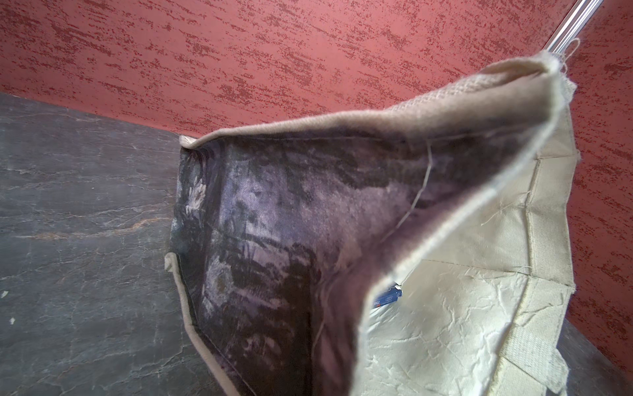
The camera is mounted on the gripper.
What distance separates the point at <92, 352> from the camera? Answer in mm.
186 millimeters
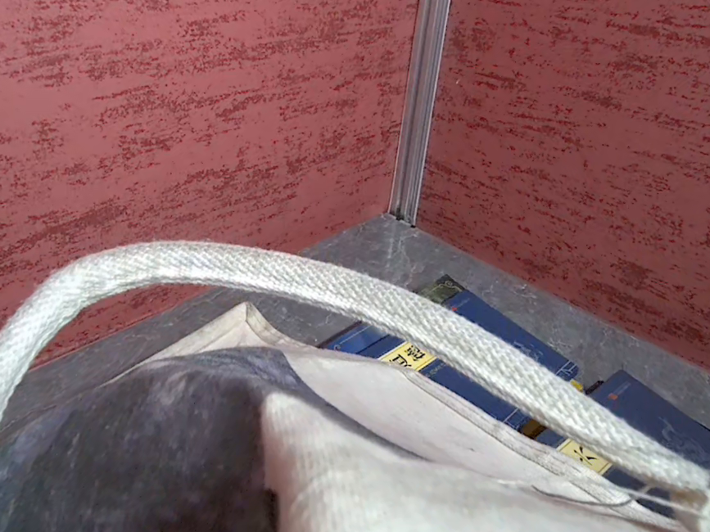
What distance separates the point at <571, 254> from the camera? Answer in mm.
807 millimeters
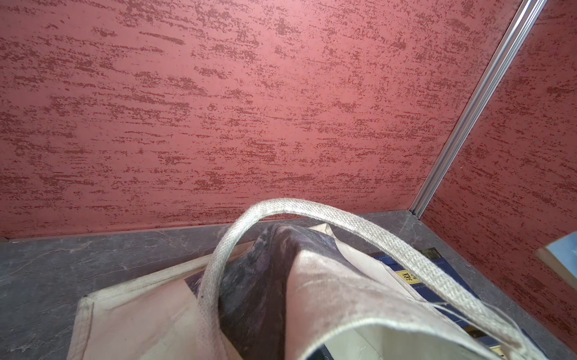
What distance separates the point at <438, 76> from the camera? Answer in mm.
551 millimeters
